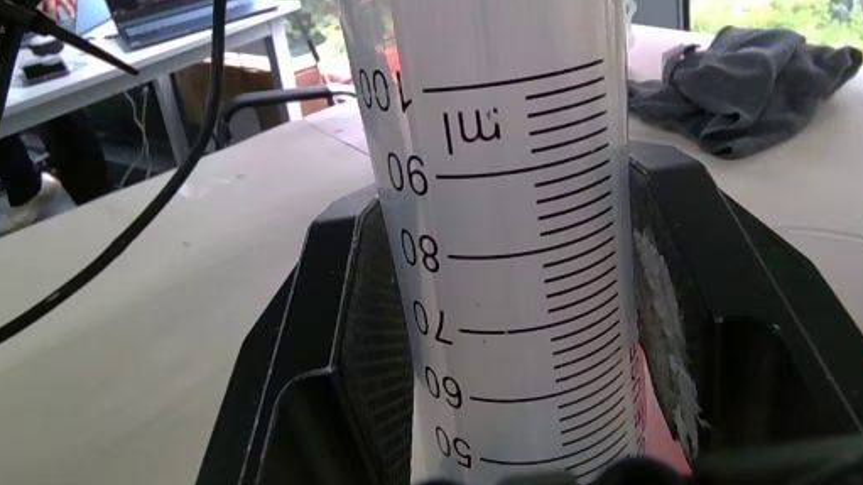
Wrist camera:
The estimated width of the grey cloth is 6.0 inches.
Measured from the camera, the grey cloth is 19.4 inches away.
